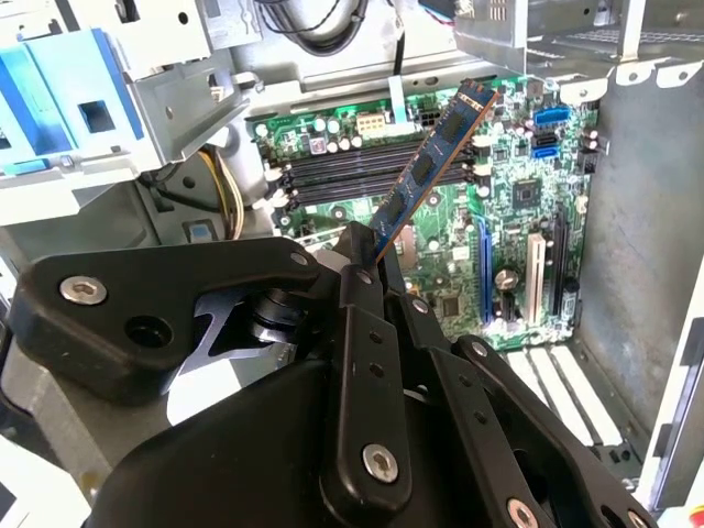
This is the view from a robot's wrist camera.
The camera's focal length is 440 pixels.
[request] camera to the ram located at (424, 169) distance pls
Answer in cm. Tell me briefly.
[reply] The range from the camera to the ram located at (424, 169) is 13.9cm.
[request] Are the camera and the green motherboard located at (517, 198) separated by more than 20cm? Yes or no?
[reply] Yes
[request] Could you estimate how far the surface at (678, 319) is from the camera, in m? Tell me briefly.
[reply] The surface at (678, 319) is at a depth of 0.258m.
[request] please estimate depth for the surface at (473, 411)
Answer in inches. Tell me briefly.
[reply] In this image, the depth of the surface at (473, 411) is roughly 3.3in.
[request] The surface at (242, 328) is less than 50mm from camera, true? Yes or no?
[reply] No
